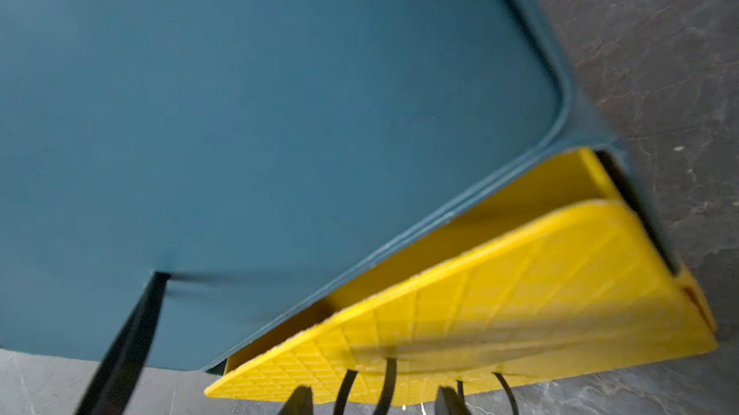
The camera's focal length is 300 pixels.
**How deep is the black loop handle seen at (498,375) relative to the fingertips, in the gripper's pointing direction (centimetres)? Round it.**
4 centimetres

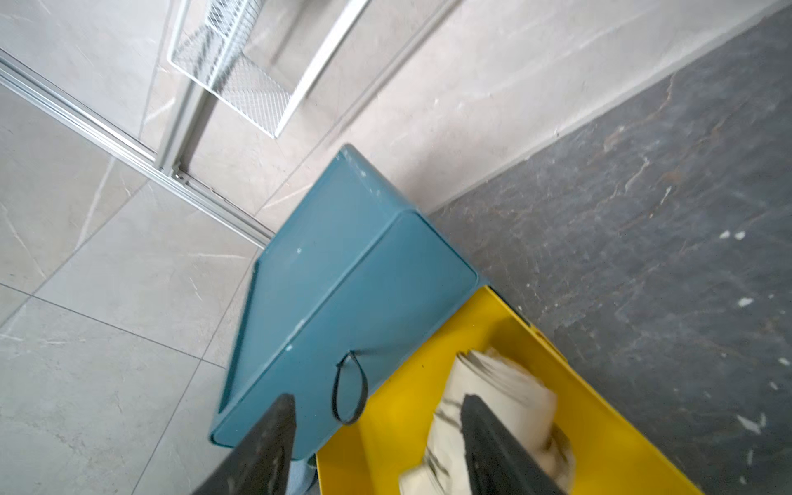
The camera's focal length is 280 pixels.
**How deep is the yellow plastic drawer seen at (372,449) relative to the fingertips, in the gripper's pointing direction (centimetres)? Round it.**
9 centimetres

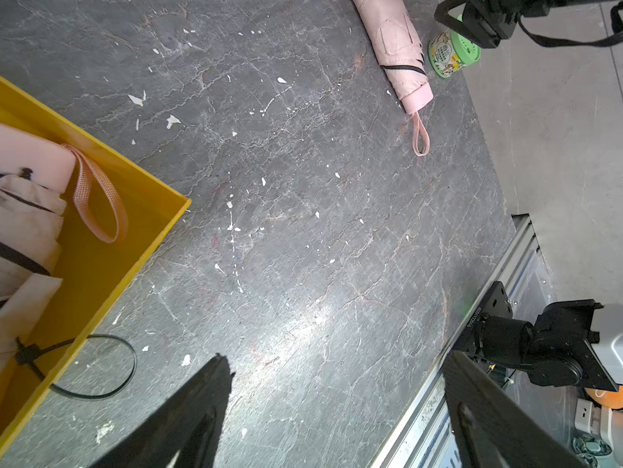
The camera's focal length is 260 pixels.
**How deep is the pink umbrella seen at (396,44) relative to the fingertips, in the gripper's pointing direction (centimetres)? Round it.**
32 centimetres

